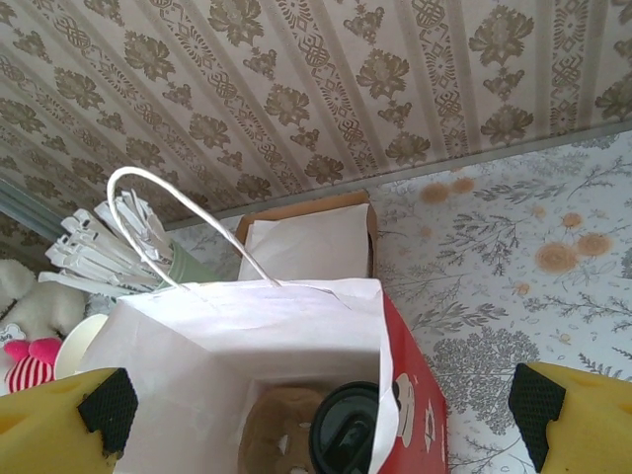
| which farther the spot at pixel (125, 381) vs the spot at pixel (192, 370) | spot at pixel (192, 370) |
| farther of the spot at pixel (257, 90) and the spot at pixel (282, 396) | spot at pixel (257, 90) |
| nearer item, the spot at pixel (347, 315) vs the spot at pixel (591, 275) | spot at pixel (347, 315) |
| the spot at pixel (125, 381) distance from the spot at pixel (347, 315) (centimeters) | 19.5 |
